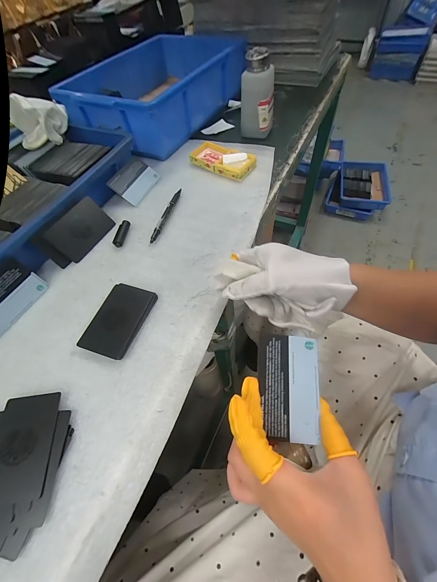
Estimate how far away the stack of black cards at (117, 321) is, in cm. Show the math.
Endpoints: (136, 287), (97, 354)
Actual span ~ 9.0 cm
Span in pixels = sqrt((136 - 97)**2 + (354 - 287)**2) = 78 px
Focal length ~ 260 px
Distance from the camera = focal length * actual span / span in pixels = 260 * 9.0 / 78 = 30.0 cm
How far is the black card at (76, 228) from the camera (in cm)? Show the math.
Endpoints: (49, 258), (100, 207)
Actual span ~ 10.1 cm
Span in pixels = sqrt((100 - 49)**2 + (258 - 207)**2) = 72 px
Distance from the camera = focal length * actual span / span in pixels = 260 * 10.1 / 72 = 36.5 cm
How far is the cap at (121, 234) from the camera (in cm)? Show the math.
Endpoints: (127, 220), (116, 247)
Actual span ~ 4.2 cm
Span in pixels = sqrt((127 - 116)**2 + (247 - 220)**2) = 29 px
Distance from the camera = focal length * actual span / span in pixels = 260 * 4.2 / 29 = 37.7 cm
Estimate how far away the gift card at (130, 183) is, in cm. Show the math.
Endpoints: (147, 165), (120, 196)
Actual span ~ 6.9 cm
Span in pixels = sqrt((147 - 120)**2 + (196 - 165)**2) = 41 px
Distance from the camera = focal length * actual span / span in pixels = 260 * 6.9 / 41 = 43.8 cm
